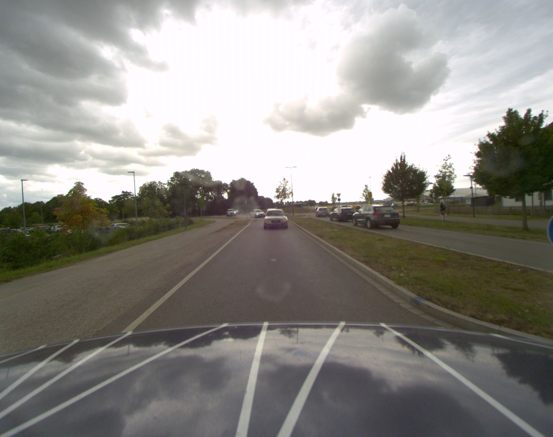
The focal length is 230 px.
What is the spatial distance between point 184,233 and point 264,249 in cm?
1143

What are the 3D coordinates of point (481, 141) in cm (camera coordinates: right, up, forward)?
(1282, 486, 1465)

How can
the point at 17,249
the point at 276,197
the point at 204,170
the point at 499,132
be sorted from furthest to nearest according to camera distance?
1. the point at 204,170
2. the point at 276,197
3. the point at 499,132
4. the point at 17,249

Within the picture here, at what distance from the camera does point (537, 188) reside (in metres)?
12.9

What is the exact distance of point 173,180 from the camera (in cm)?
7314

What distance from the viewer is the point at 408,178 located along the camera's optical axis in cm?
2355

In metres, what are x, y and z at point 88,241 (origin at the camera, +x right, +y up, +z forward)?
(-11.74, -1.43, 13.66)

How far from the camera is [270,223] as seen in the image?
15.8 metres

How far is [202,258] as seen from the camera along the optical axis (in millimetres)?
8018

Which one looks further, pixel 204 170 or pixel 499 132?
pixel 204 170

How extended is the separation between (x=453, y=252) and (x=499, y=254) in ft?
3.70

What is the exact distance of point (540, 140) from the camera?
12.3 meters

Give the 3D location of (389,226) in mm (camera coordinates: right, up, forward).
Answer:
(6794, -461, 14101)

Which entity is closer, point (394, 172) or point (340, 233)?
point (340, 233)

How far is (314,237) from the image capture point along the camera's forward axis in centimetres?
1147

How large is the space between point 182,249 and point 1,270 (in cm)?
643

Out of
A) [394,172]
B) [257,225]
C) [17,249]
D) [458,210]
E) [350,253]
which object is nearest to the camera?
[350,253]

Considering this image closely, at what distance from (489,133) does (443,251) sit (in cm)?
1245

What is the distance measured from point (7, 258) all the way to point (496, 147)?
25989 mm

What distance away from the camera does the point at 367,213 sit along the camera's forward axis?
15152mm

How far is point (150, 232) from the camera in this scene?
20.7 m

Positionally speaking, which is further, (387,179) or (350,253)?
(387,179)

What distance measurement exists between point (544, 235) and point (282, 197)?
161 ft
